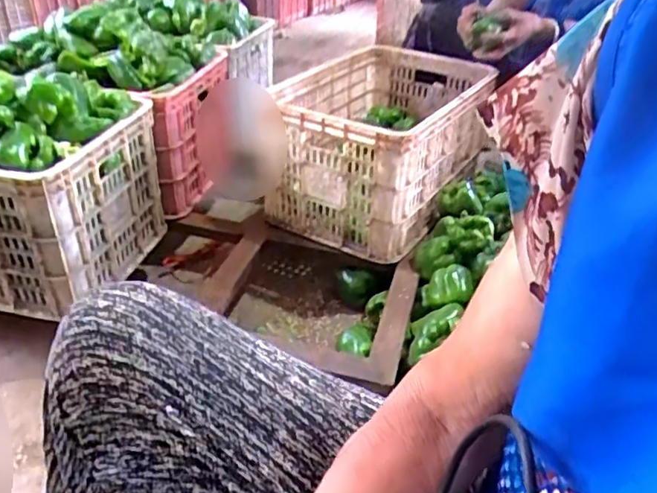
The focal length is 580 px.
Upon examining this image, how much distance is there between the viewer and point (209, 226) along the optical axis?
4.068 feet

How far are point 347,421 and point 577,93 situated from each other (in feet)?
0.830

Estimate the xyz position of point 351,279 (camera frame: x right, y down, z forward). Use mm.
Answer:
(47, 68, 1184)

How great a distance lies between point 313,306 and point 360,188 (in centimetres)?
27.6

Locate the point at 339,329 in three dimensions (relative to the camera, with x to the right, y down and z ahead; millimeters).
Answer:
(22, 166, 1156)

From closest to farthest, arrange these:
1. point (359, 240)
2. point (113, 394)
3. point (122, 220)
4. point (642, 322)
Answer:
point (642, 322) < point (113, 394) < point (122, 220) < point (359, 240)

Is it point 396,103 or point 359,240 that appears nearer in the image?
point 359,240

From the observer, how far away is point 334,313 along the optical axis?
3.963 ft

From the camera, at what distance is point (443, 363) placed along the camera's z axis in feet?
1.138

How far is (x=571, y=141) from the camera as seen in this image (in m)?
0.241

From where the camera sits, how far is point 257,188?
1599 millimetres

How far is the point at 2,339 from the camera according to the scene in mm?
1033

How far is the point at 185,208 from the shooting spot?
1261mm

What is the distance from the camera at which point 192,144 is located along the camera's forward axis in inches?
49.99

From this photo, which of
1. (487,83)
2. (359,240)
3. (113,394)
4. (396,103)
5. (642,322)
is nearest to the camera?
(642,322)

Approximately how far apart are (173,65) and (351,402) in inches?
39.67

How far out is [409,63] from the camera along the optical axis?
4.901 feet

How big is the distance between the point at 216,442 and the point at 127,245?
0.786 m

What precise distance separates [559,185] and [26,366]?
1074 millimetres

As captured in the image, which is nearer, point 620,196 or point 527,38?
point 620,196

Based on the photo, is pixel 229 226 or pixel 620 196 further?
pixel 229 226

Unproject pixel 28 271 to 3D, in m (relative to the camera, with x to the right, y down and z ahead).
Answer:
(-0.476, 0.040, 0.920)

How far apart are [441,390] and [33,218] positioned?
0.723m
